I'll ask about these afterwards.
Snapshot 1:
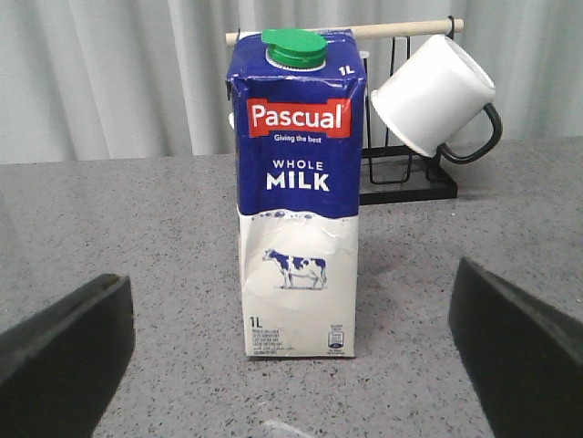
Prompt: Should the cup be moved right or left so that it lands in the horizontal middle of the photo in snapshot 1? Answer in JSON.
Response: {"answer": "left"}

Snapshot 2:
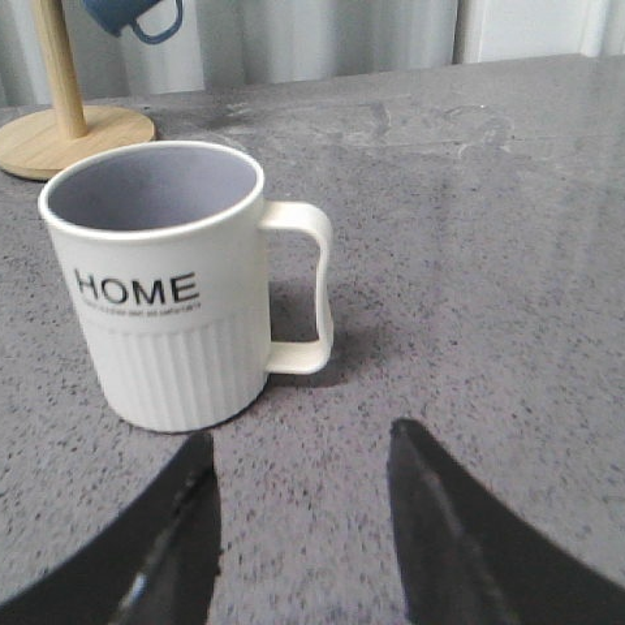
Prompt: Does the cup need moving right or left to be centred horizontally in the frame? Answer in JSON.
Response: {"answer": "right"}

